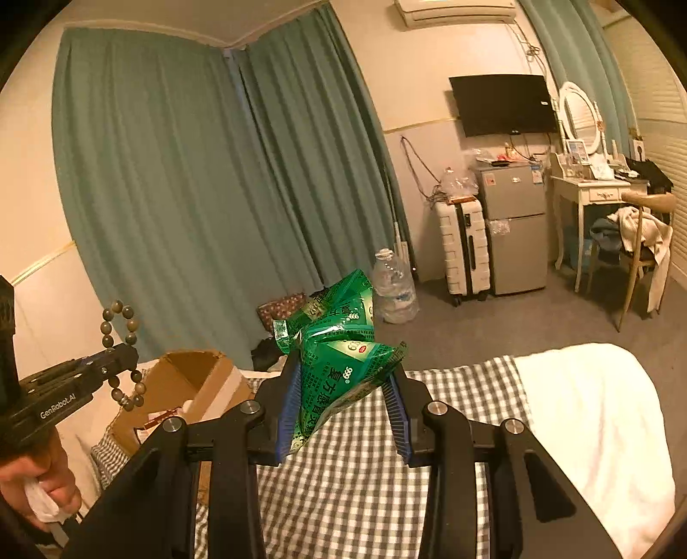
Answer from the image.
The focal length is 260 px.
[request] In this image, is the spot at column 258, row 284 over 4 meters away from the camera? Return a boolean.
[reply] false
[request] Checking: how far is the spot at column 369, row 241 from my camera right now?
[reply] around 2.04 meters
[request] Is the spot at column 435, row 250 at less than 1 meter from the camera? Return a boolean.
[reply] false
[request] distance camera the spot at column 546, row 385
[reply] around 0.32 meters
